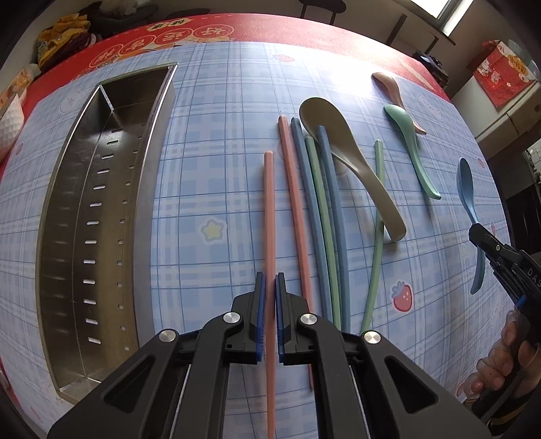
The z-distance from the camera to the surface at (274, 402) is 10.8 cm.
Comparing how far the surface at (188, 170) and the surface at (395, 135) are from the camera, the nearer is the surface at (188, 170).
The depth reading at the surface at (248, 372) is 11.3 cm.
